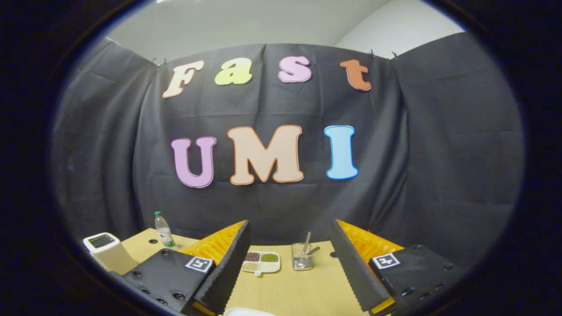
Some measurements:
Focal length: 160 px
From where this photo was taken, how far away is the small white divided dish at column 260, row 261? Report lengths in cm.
Maybe 49.1 cm.
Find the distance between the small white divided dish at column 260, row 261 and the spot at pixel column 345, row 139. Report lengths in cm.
Roughly 78.8 cm.
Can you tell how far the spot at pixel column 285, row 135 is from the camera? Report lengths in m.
Close to 0.823 m.
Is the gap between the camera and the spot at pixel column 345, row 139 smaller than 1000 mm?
Yes
